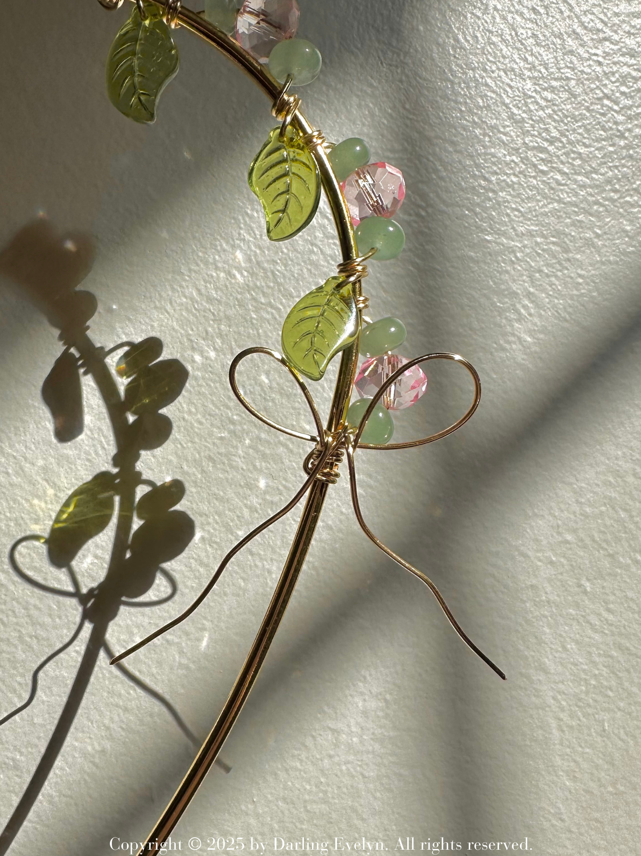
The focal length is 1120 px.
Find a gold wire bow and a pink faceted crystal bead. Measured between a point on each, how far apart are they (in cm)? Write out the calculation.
Gold wire bow: at (329, 473), depth ≈ 14.1 cm
Pink faceted crystal bead: at (397, 389), depth ≈ 14.4 cm
Offset across the image ≈ 1.4 cm
Depth offset = 14.4 - 14.1 = 0.3 cm
Distance = √(offset across the image² + depth offset²) = √(1.4² + 0.3²) = 1.4 cm
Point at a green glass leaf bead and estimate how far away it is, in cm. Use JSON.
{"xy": [285, 184], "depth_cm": 13.3}
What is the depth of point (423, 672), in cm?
16.1
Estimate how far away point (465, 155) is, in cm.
16.9
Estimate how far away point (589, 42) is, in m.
0.173
